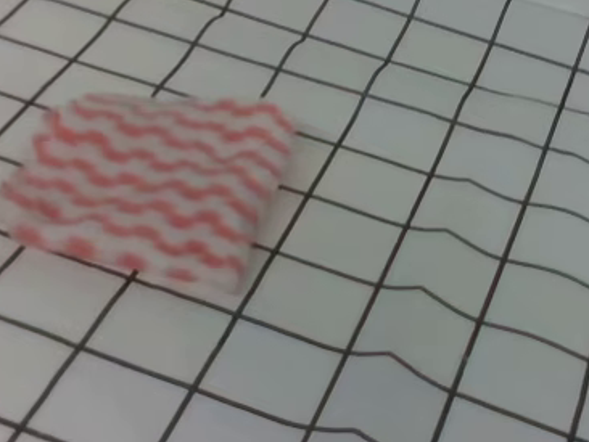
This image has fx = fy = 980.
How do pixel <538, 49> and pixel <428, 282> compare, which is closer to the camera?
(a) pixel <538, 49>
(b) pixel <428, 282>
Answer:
(b)
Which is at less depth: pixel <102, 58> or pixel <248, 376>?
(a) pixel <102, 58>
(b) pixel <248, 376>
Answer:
(b)
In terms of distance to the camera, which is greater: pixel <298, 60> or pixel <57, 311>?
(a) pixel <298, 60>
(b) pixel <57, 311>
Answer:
(a)
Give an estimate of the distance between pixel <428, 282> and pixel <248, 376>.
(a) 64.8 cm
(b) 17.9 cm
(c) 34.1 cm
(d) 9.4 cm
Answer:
(d)
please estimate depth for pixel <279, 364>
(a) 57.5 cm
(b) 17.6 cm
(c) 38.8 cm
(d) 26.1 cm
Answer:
(c)
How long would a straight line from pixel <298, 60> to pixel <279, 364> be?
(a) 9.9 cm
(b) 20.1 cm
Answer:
(b)
